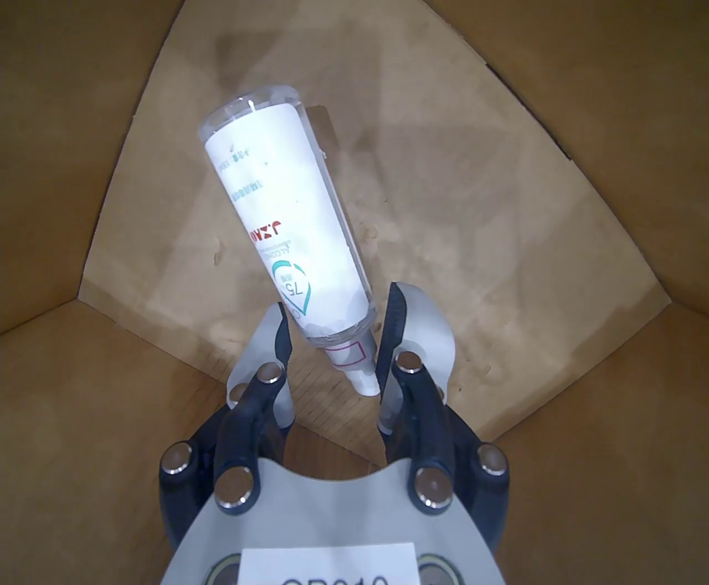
How far off is the brown box floor seen at <470, 234> from whoever took this picture, in inches? Just the number.
=> 5.5
For the spot at pixel <599, 381> and the spot at pixel <223, 462>, whose distance to the camera is larger?
=> spot at pixel <599, 381>
How much depth separates the spot at pixel <325, 57> from the spot at pixel <540, 543>, in inches? Just the number.
=> 1.1
depth from camera for the spot at pixel <50, 485>
Report lengths in inches. Just the number.
=> 4.1
From the camera, how far is the spot at pixel <528, 120>, in inches? Just the number.
=> 4.6
How far away does the spot at pixel <560, 241> sit from the point where this was shot, in inches? Just the number.
=> 5.5
